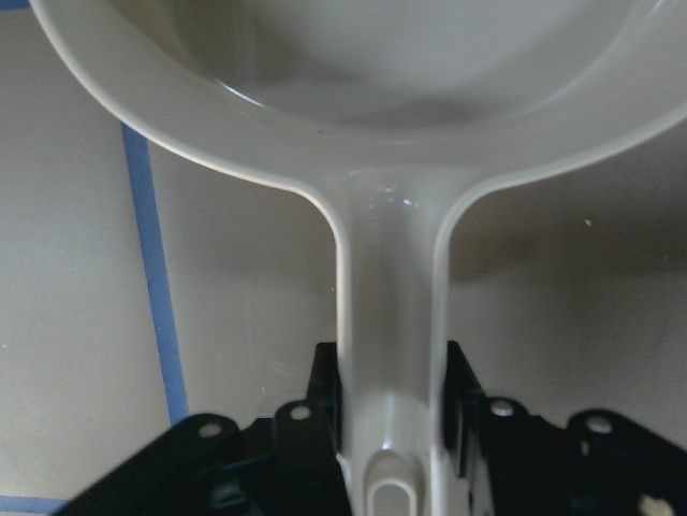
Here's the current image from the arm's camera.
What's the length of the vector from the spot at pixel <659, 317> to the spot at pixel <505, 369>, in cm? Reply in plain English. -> 6 cm
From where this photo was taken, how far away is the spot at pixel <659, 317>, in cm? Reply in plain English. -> It's 19 cm away.
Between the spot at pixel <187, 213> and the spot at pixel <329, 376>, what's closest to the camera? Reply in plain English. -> The spot at pixel <329, 376>, by the look of it.
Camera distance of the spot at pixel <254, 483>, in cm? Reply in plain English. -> The spot at pixel <254, 483> sits about 10 cm away.
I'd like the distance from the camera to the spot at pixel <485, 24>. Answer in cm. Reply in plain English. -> Approximately 16 cm.
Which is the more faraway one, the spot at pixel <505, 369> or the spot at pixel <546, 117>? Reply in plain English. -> The spot at pixel <505, 369> is farther.
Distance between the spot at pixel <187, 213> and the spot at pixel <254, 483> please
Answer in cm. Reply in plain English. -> Around 13 cm.
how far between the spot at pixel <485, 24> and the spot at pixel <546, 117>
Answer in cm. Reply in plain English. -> About 4 cm apart.
